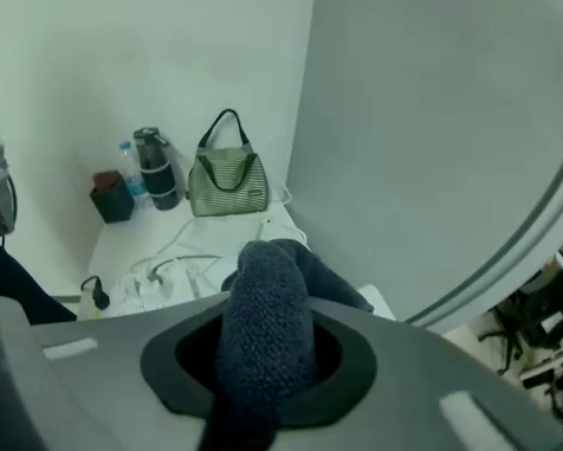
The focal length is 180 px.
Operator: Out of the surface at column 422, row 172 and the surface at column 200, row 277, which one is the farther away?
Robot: The surface at column 200, row 277.
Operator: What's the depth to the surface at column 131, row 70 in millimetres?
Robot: 242 millimetres.
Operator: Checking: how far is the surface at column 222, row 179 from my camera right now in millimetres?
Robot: 425 millimetres.
